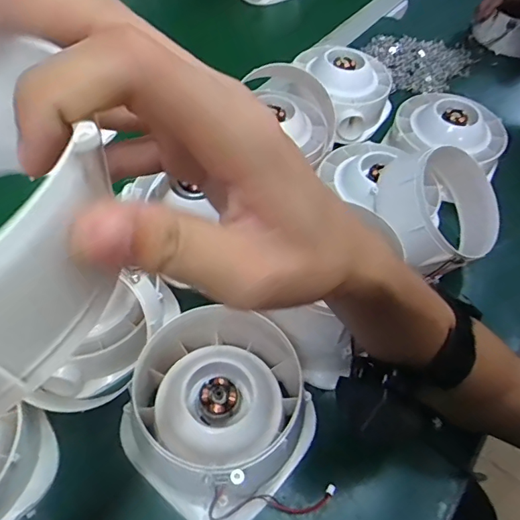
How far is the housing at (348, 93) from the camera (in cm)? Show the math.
Endpoints: (315, 46), (366, 140)
Real size ~ 14.0 cm
Apparent size = sqrt((366 - 315)**2 + (140 - 46)**2) = 107 px
Focal length ~ 470 px
Distance from the camera = focal length * real size / apparent size = 470 * 14.0 / 107 = 61.5 cm
